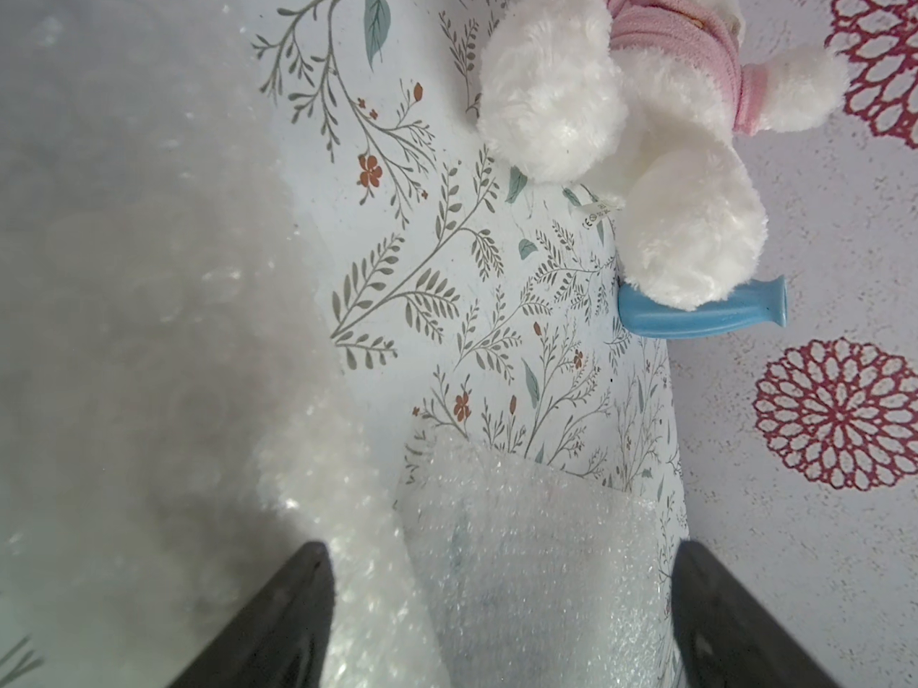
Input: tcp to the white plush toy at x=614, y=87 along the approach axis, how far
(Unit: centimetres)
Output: 18.3
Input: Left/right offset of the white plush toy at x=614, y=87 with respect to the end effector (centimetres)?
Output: right by 5.0
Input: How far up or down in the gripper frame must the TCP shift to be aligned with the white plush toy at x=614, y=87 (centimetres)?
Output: up by 6.5
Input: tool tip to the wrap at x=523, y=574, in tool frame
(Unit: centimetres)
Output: right by 0.8, down by 15.7, forward by 10.6
